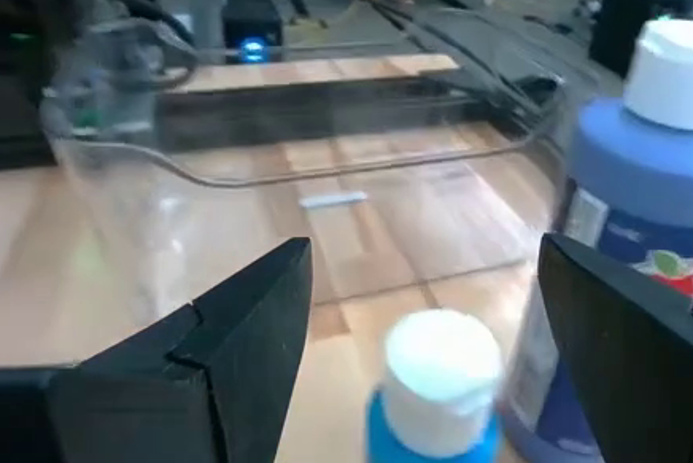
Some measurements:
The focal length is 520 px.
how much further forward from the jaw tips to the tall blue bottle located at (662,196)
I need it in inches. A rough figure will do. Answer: About 1 inch
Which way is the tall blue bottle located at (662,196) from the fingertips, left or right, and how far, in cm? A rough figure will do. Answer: Right 6 centimetres
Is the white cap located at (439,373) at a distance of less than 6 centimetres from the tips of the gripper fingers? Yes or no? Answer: Yes
